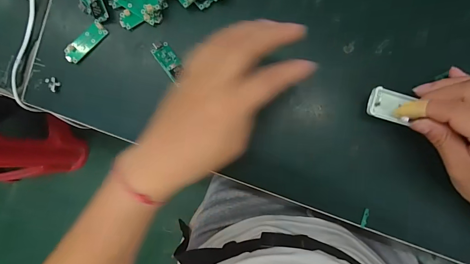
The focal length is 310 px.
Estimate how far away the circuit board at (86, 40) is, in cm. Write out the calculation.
Opposite edges: (66, 60), (103, 25)
Actual size ≈ 5.2 cm
Size in the image = √((103 − 66)² + (60 − 25)²) = 51 px
Depth = focal length × actual size ÷ size in the image = 310 × 5.2 ÷ 51 = 31.6 cm
